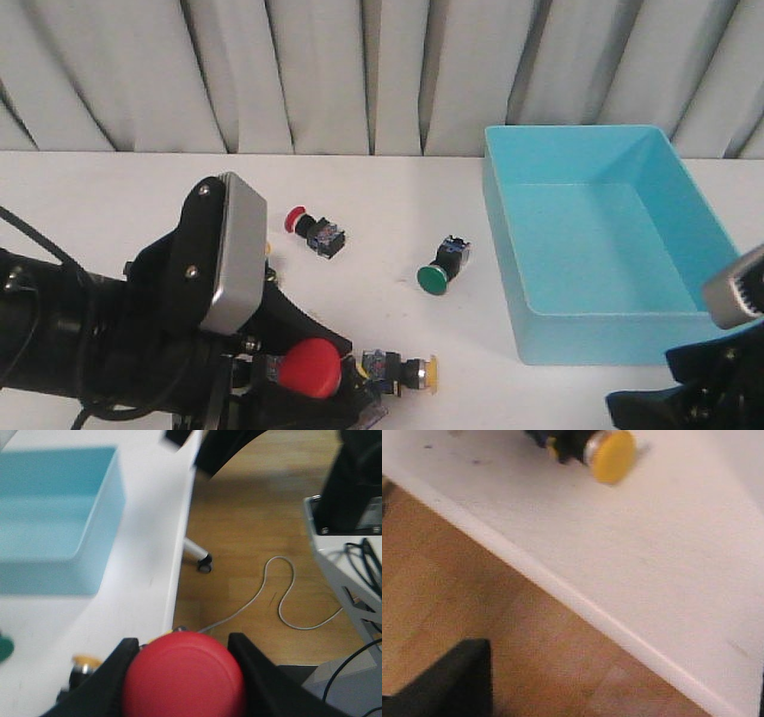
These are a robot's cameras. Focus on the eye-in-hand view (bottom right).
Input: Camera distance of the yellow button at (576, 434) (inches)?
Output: Somewhere near 14.2 in.
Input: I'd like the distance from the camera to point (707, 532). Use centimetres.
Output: Somewhere near 34.6 cm.
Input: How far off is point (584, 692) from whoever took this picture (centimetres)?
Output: Approximately 107.2 cm.
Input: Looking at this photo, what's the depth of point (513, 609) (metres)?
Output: Looks like 1.157 m.
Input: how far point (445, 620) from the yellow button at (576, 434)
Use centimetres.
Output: Around 88.6 cm, point to point.
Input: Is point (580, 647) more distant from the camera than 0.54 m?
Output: yes
